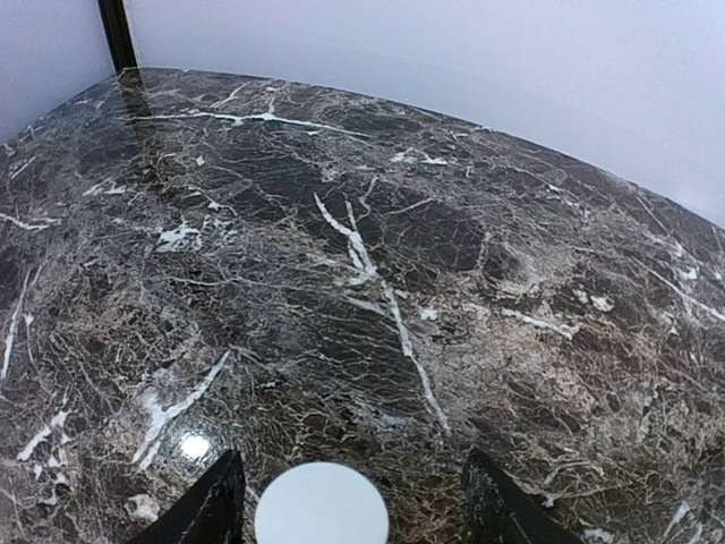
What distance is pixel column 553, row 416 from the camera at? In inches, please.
Roughly 6.1in from the viewpoint.
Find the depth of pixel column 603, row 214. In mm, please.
Pixel column 603, row 214 sits about 251mm away.
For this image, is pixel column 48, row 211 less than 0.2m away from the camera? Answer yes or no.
No
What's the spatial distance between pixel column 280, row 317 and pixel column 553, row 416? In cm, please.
Somewhere around 14.0cm.
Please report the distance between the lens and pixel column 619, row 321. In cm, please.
It's about 18.8cm away.
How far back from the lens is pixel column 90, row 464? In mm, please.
I'd estimate 133mm.
